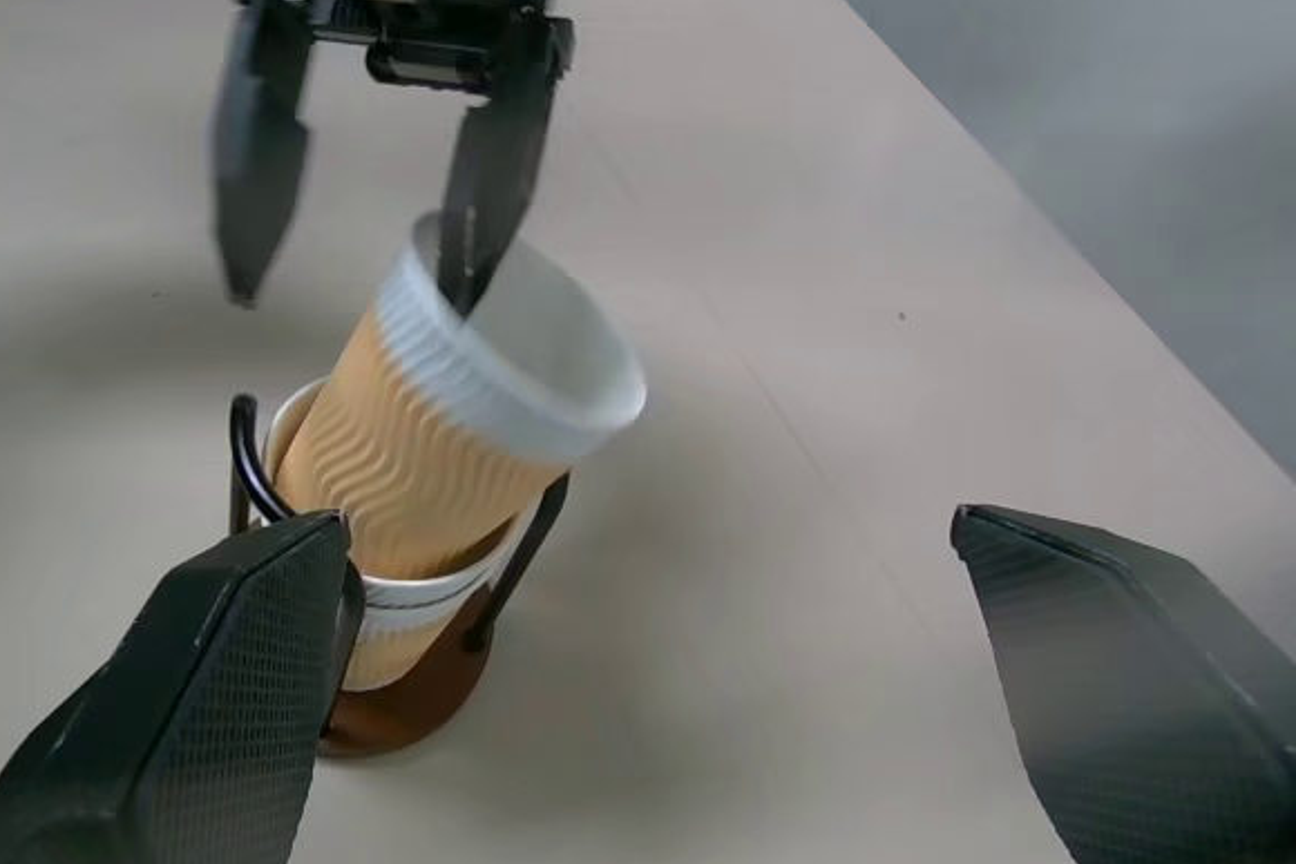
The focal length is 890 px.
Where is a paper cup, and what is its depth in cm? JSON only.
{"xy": [443, 423], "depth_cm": 20.8}
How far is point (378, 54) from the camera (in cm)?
22.3
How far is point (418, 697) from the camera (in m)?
0.316
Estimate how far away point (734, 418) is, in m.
0.467
